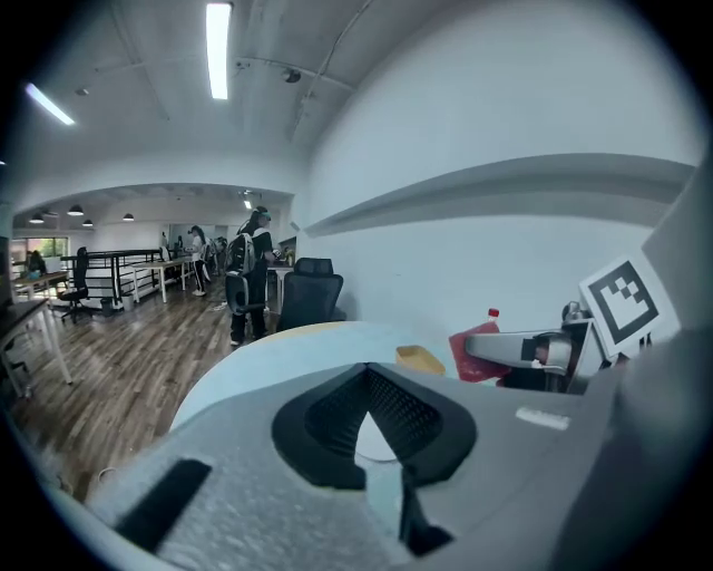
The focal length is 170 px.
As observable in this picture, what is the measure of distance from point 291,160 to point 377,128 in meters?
2.400

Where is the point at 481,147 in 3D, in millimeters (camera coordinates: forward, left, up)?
(457, -475, 527)

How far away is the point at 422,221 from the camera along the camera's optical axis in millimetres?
928

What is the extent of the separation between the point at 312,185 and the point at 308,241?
0.978 m

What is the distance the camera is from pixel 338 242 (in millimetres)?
1925

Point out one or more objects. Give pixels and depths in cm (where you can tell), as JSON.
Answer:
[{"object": "plate", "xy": [375, 438]}, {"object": "office chair", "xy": [309, 293], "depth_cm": 143.0}]

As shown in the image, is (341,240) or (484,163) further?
(341,240)

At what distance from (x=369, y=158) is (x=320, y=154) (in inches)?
64.72

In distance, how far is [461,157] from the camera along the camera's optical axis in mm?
536

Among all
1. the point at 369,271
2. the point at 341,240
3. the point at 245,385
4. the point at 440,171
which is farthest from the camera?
the point at 341,240

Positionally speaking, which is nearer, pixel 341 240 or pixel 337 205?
pixel 337 205

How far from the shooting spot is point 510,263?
1.781 ft

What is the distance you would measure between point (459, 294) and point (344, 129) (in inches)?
79.64

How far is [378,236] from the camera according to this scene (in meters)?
1.297

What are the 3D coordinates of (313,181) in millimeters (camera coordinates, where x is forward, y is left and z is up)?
(2389, 724, 1631)

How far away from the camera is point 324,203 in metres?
1.889

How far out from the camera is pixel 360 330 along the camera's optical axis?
2.602 ft

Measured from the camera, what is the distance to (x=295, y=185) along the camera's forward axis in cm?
278.1
